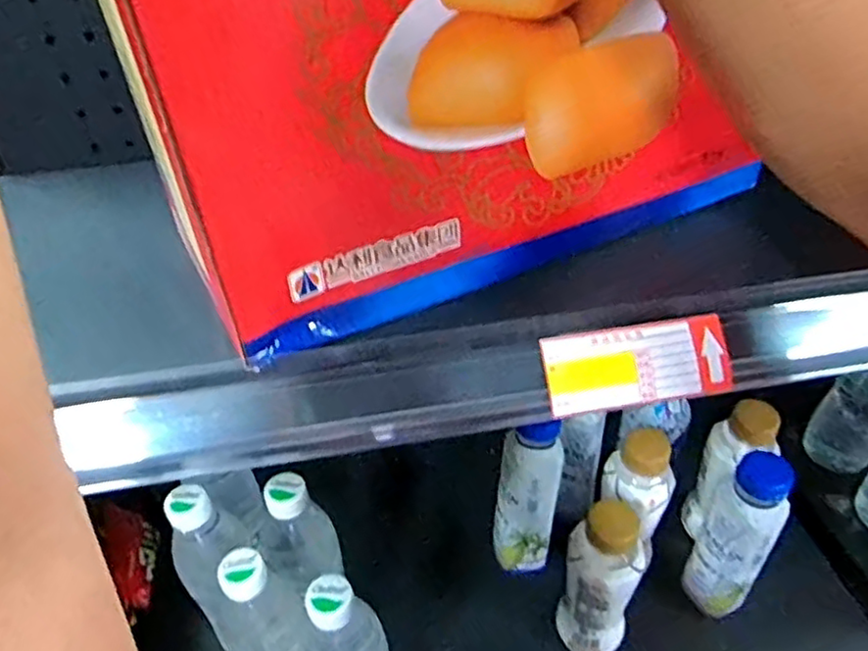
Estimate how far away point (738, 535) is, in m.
0.557
